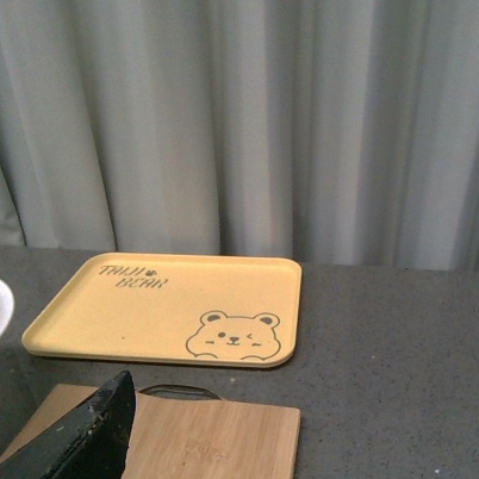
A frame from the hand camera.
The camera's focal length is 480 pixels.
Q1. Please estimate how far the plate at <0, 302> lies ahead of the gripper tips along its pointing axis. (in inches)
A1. 9.4 in

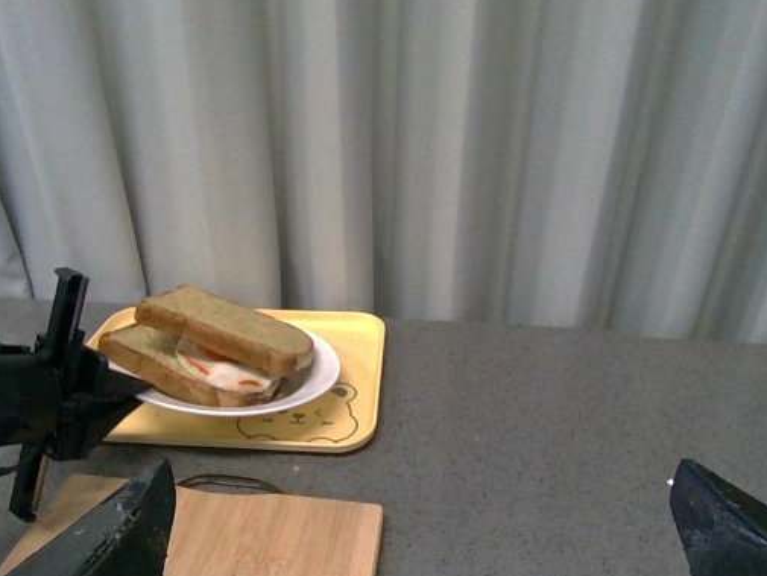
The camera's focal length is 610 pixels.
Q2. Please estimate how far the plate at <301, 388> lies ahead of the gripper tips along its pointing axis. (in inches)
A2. 14.4 in

